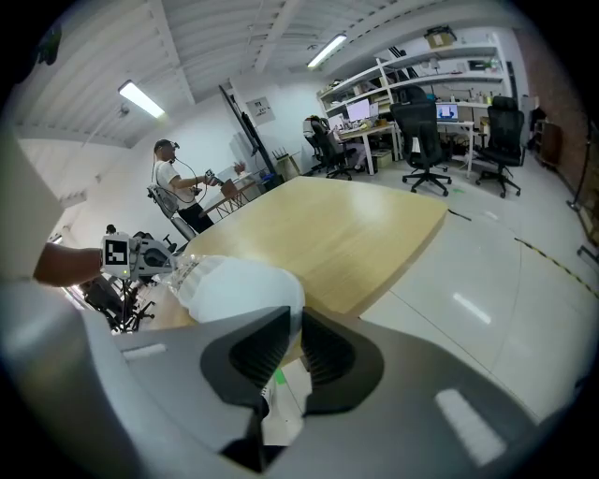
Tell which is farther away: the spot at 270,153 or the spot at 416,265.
the spot at 270,153
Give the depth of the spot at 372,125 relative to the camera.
175.9 cm
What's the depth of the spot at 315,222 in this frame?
27.1 cm
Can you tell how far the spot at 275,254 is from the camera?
24.3 cm
